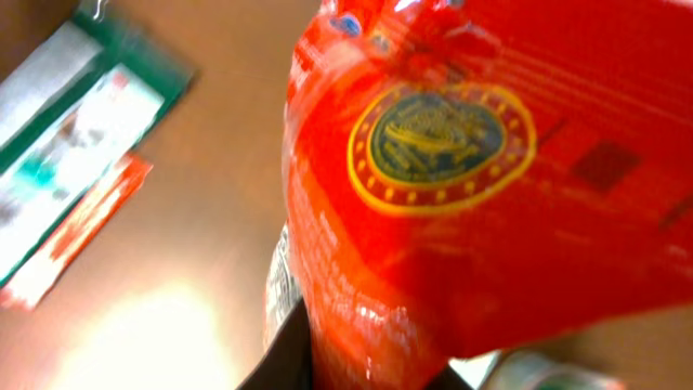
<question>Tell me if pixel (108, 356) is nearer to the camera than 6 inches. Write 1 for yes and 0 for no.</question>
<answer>0</answer>
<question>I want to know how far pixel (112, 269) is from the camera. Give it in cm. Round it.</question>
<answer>Somewhere near 34 centimetres.</answer>
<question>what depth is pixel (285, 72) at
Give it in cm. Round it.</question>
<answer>Close to 40 centimetres.</answer>
